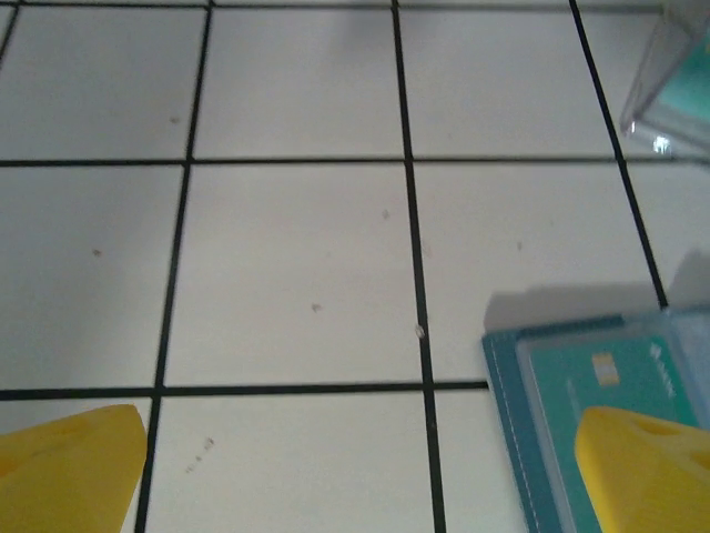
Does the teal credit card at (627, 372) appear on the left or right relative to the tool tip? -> right
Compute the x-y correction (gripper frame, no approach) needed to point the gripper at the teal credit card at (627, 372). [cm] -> 9.9 cm right, 3.3 cm down
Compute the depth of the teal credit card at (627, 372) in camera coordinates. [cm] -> 16.0 cm
